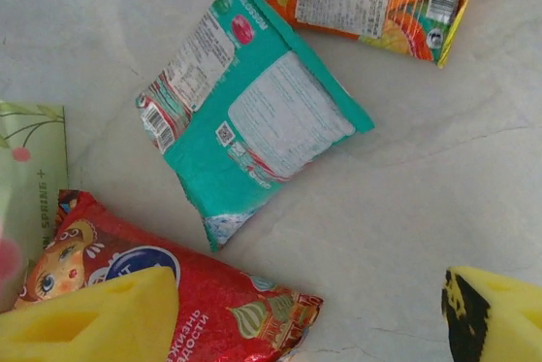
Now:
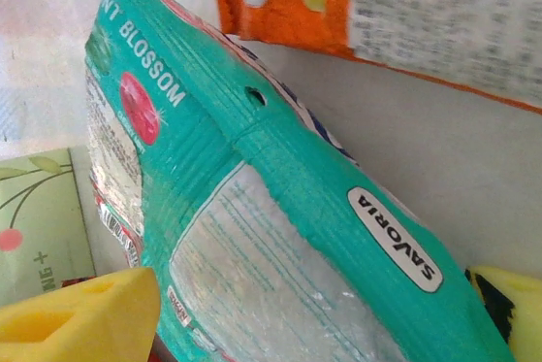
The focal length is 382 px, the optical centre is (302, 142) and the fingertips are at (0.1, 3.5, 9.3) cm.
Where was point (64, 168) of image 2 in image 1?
[59, 118]
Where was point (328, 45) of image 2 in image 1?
[286, 17]
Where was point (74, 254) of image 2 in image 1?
[59, 179]
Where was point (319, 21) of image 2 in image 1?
[283, 9]
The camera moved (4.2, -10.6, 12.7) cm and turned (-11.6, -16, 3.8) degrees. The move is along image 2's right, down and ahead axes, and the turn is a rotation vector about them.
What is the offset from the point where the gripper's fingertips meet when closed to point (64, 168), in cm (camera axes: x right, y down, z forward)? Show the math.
Same point in image 1: (59, 118)
Lens distortion: small
Corrected for the turn = (59, 118) rotated by (11.6, 16, -3.8) degrees = (182, 57)
Shift in x = 182 - 64 = 118 px
Pixels from centre = 182 - 302 = -120 px
Depth = (focal length * move right - pixels from centre * move ahead) / shift = (382 * 4.2 - (-120) * 12.7) / 118 = (1604.4 - (-1524)) / 118 = 3128.4 / 118 = 26.5 cm
Right of the camera ~ -16.7 cm
Down from the camera ~ 1.8 cm
From the fingertips = (right, down, depth) - fingertips = (-16.7, 1.8, 26.5) - (0.1, 3.5, 9.3) = (-16.8, -1.7, 17.2) cm
Between the fingers? no
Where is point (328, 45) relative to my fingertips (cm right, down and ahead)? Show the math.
Same point in image 1: (286, 17)
Lens distortion: small
Corrected for the turn = (286, 17) rotated by (11.6, 16, -3.8) degrees = (386, -83)
Shift in y = -83 - 45 = -128 px
Pixels from centre = -83 - 142 = -225 px
Depth = (focal length * move down - pixels from centre * move ahead) / shift = (382 * (-10.6) - (-225) * 12.7) / (-128) = (-4049.2 - (-2857.5)) / (-128) = -1191.7 / (-128) = 9.3 cm
Right of the camera = (x - centre x) * depth / focal length = (328 - 302) * 9.3 / 382 = 0.6 cm
Down from the camera = (y - centre y) * depth / focal length = (45 - 142) * 9.3 / 382 = -2.4 cm
From the fingertips = (right, down, depth) - fingertips = (0.6, -2.4, 9.3) - (0.1, 3.5, 9.3) = (0.5, -5.9, 0.0) cm
Between the fingers? no
